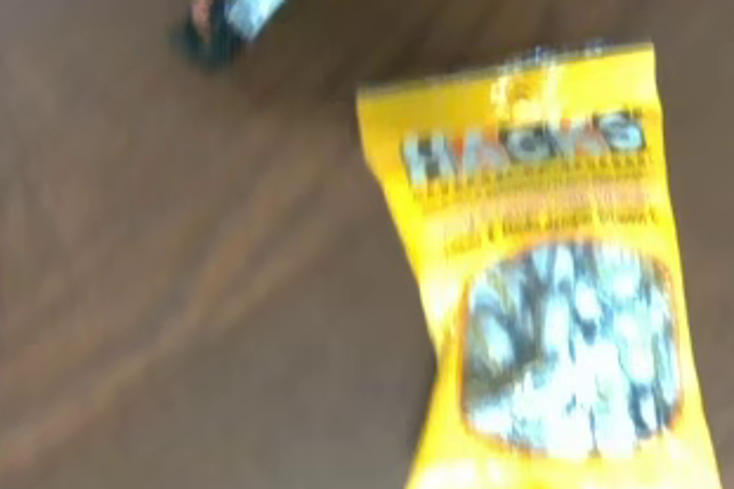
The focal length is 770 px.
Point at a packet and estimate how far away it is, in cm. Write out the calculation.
Pixel: (515, 150)
Endpoints: (423, 306), (681, 277)
Span in the image = sqrt((681 - 423)^2 + (306 - 277)^2) = 260 px
True span: about 9.0 cm
Depth = focal length * true span / span in the image = 770 * 9.0 / 260 = 26.7 cm
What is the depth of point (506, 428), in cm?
26.5
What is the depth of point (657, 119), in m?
0.279
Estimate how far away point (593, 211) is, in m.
0.263
